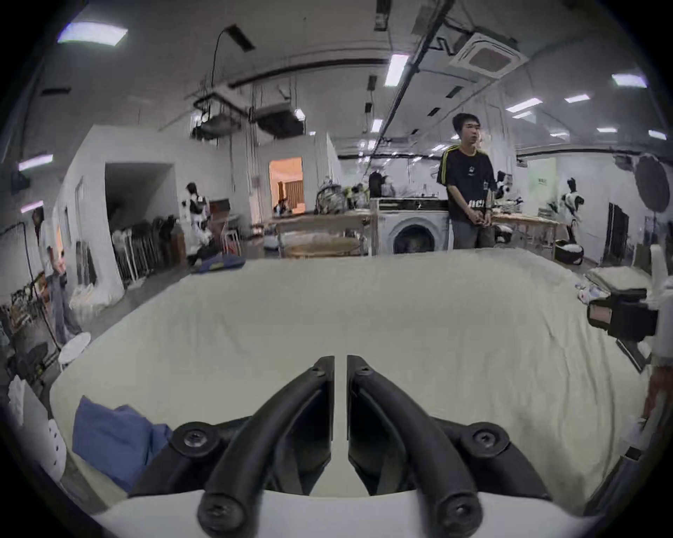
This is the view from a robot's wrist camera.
Operator: Work out how far the spot at x=271, y=273 is from the camera's viewpoint. Report lengths in m. Round it.
Robot: Depth: 0.82 m.
Operator: In terms of distance from the camera, does the spot at x=233, y=289 exceed the spot at x=233, y=192? Return a boolean.
Robot: false
Operator: i need the depth for the spot at x=224, y=133
Report lengths in m. Round it.
Robot: It's 4.44 m away.
Operator: If you measured from the camera, how much farther would the spot at x=257, y=208 be than the spot at x=337, y=421? Report lengths in m. Round it.
Robot: It's 5.69 m deeper.
Operator: What's the depth of the spot at x=464, y=333 in this frame? Report lengths in m. Round it.
Robot: Somewhere near 0.38 m.
Operator: How much distance lies between the spot at x=224, y=133 and the spot at x=233, y=289, point to point? Report lengths in m. Round it.
Robot: ~6.35 m
Operator: How far is it from the spot at x=257, y=208 over to the spot at x=271, y=273? Report lengths in m. Round it.
Robot: I get 5.93 m.
